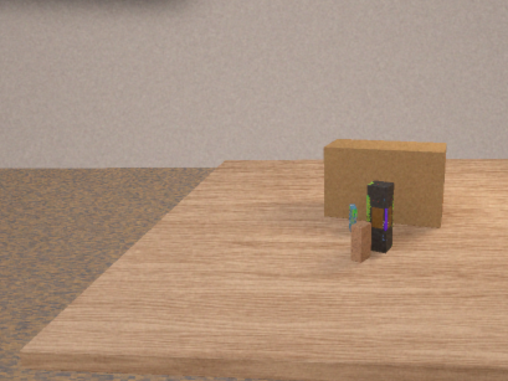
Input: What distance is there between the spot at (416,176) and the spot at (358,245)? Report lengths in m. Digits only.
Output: 0.244
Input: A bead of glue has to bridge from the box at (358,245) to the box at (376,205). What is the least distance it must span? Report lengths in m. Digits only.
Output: 0.023
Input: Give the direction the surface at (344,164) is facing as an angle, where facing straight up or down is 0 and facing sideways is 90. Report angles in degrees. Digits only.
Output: 90
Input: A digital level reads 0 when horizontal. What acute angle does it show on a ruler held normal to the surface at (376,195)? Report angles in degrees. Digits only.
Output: 0
